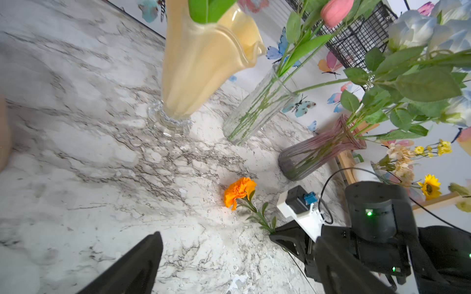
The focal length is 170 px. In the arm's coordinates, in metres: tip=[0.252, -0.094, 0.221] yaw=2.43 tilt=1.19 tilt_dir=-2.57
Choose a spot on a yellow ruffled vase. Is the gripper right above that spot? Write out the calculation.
Yellow ruffled vase: at (210, 51)
Spot straight below the gripper: (151, 264)
Offset right in the picture ≈ -0.035 m (as if seen from straight overhead; perspective puts the point's pixel right of the landing spot)
Offset up in the picture ≈ 0.181 m
Picture right, in the arm's axes = (cos(yaw), sin(yaw)) = (cos(2.43), sin(2.43)) = (-0.757, 0.653)
Picture up, in the arm's axes = (-sin(yaw), cos(yaw)) = (-0.653, -0.757)
Move = offset right × picture right + offset up × picture up = -0.035 × (-0.757, 0.653) + 0.181 × (-0.653, -0.757) = (-0.092, -0.160) m
Goal = tip + move = (0.252, -0.094) + (-0.092, -0.160) = (0.160, -0.254) m
Distance to move = √((-0.092)² + (-0.160)²) = 0.185 m
Lined up (within 0.02 m)? 0.185 ≥ 0.02, so no
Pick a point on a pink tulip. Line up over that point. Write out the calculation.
Pink tulip: at (334, 13)
Spot straight below the gripper: (151, 264)
Offset right in the picture ≈ 0.118 m
Offset up in the picture ≈ 0.307 m
Picture right, in the arm's axes = (cos(yaw), sin(yaw)) = (cos(2.43), sin(2.43)) = (-0.757, 0.653)
Picture up, in the arm's axes = (-sin(yaw), cos(yaw)) = (-0.653, -0.757)
Move = offset right × picture right + offset up × picture up = 0.118 × (-0.757, 0.653) + 0.307 × (-0.653, -0.757) = (-0.290, -0.155) m
Goal = tip + move = (0.252, -0.094) + (-0.290, -0.155) = (-0.038, -0.249) m
Distance to move = √((-0.290)² + (-0.155)²) = 0.329 m
Lined up before moving (within 0.02 m)? 0.329 ≥ 0.02, so no
